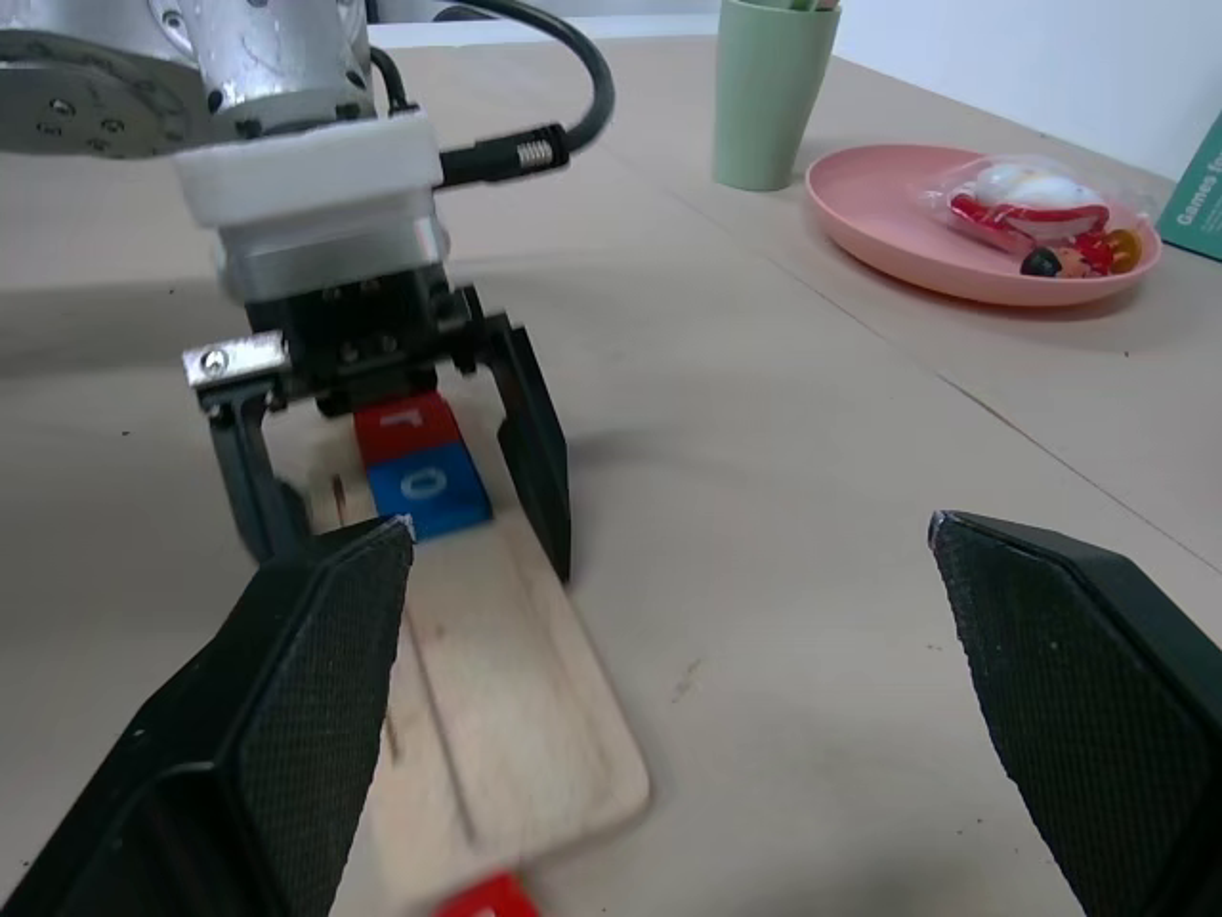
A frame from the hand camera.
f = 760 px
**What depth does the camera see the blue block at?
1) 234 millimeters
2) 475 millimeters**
1)

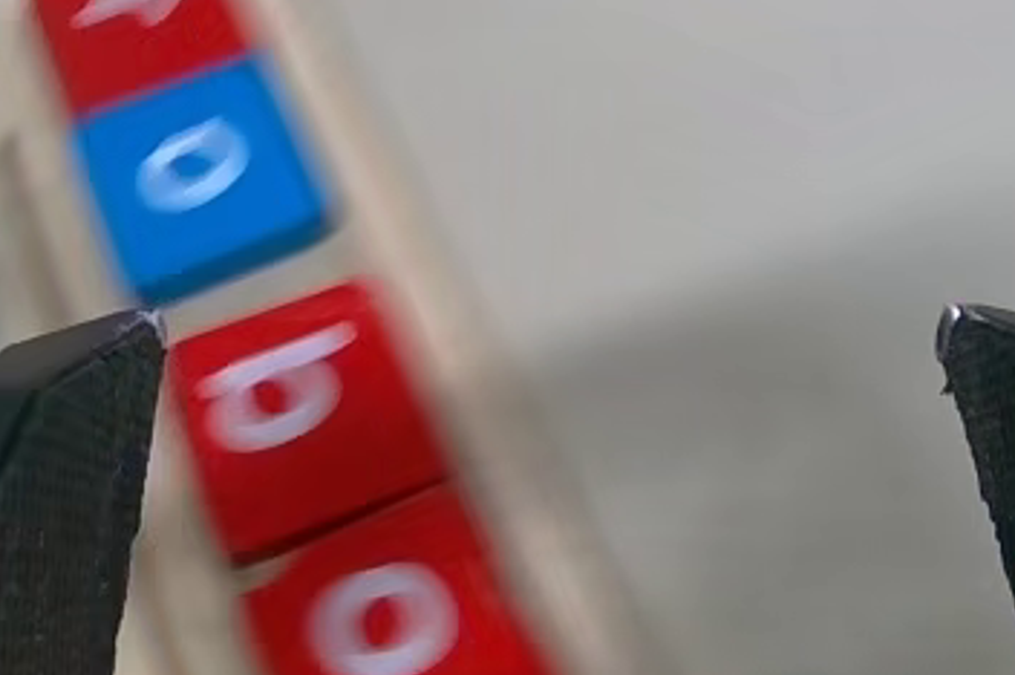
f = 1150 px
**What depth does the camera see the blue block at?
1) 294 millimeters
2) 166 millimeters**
2)

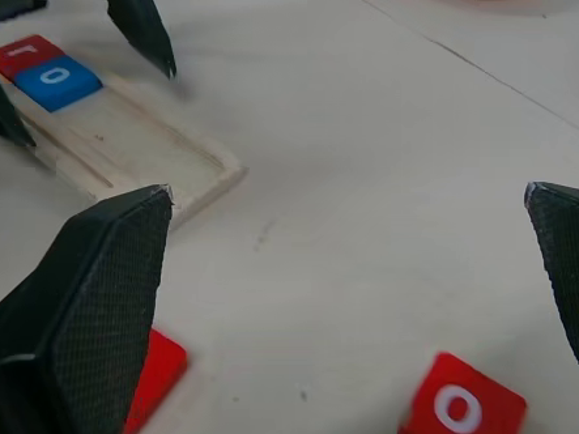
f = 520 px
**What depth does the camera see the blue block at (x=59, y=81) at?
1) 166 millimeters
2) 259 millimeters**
2)

